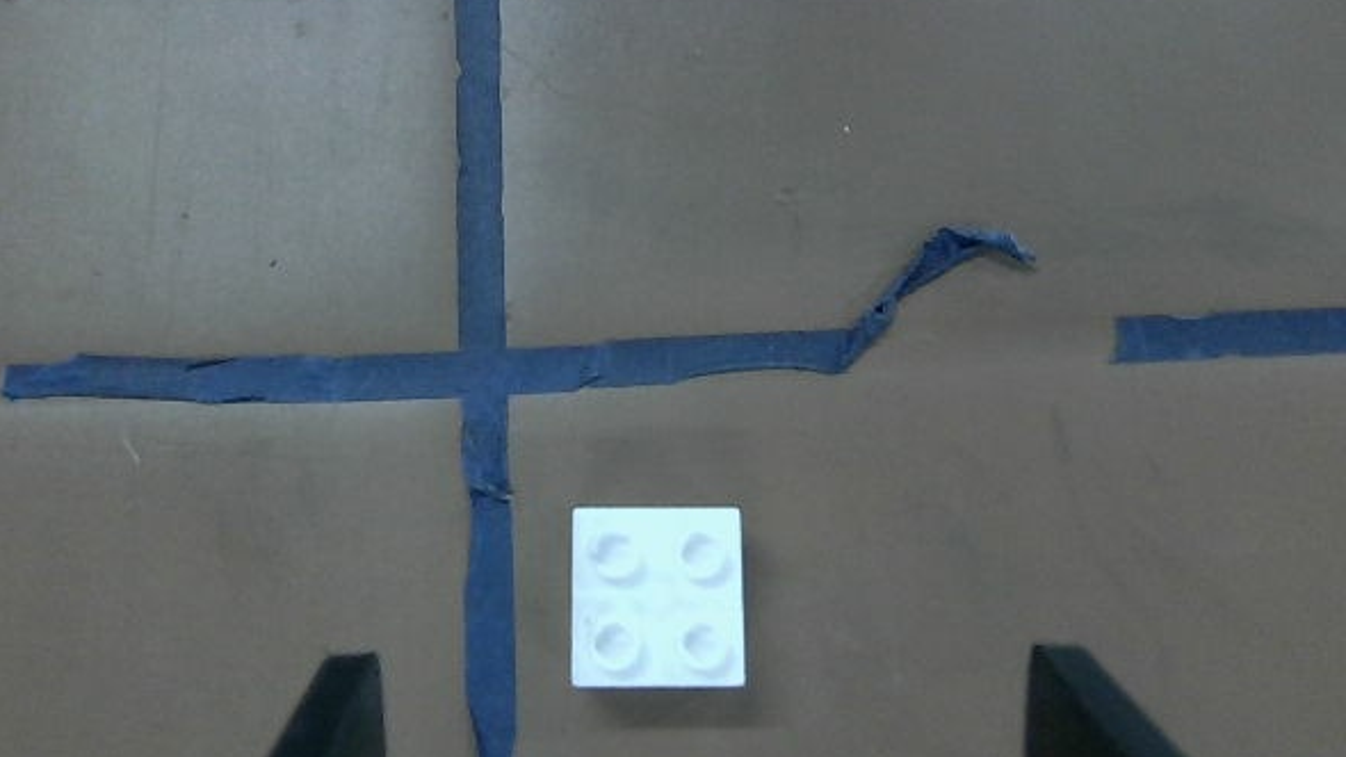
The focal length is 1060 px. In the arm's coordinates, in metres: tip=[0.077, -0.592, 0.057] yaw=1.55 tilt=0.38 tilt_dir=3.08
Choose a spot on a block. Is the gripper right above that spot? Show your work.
Block: pixel (653, 568)
Where the gripper would land: (684, 660)
Gap right in the image ≈ -0.005 m
Gap up in the image ≈ 0.016 m
Image right, in the arm's axes = (cos(yaw), sin(yaw)) = (cos(1.55), sin(1.55)) = (0.021, 1.000)
Image up, in the arm's axes = (-sin(yaw), cos(yaw)) = (-1.000, 0.021)
Move = gap right × image right + gap up × image up = -0.005 × (0.021, 1.000) + 0.016 × (-1.000, 0.021) = (-0.016, -0.005) m
Target = tip + move = (0.077, -0.592) + (-0.016, -0.005) = (0.061, -0.597) m
Distance to move = √((-0.016)² + (-0.005)²) = 0.017 m
Lined up (within 0.02 m)? 0.017 < 0.02, so yes
